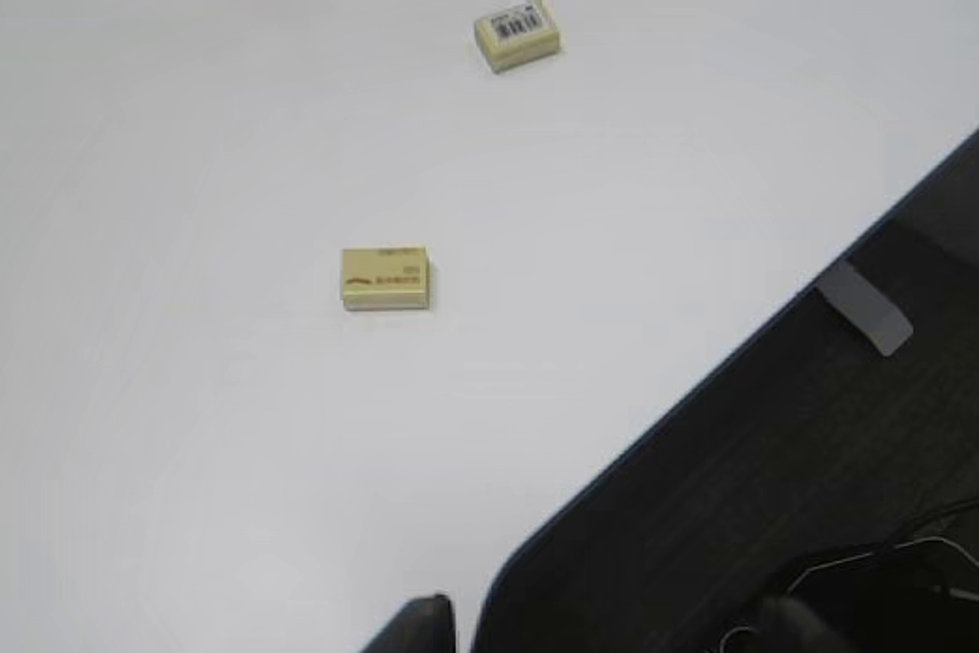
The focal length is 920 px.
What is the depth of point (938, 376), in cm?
108.7
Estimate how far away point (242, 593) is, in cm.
31.0
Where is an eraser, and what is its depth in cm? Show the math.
Position in the image: (381, 276)
Edge pixels: (342, 279), (428, 279)
Size in pixels = 428 - 342 = 86 px
Actual size ≈ 3.2 cm
Distance = focal length · actual size / size in pixels = 920 · 3.2 / 86 = 34.2 cm
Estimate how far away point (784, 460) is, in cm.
104.0
